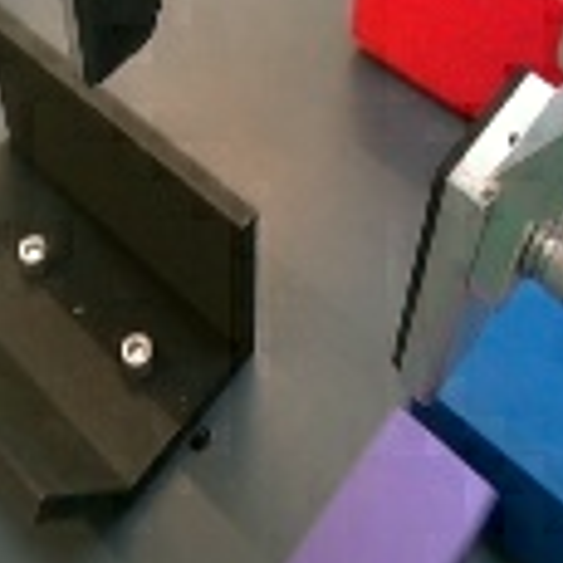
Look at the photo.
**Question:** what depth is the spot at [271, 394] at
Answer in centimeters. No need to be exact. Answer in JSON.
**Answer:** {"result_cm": 24}

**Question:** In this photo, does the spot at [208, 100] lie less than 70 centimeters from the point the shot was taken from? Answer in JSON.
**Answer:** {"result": true}

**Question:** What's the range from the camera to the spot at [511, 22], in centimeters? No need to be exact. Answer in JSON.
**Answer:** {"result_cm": 28}

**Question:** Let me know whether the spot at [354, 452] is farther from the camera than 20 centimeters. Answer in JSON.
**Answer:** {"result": true}

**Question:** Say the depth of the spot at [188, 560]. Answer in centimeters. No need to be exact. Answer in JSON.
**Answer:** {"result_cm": 22}

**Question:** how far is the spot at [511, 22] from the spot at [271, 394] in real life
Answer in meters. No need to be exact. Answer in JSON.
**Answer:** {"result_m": 0.13}

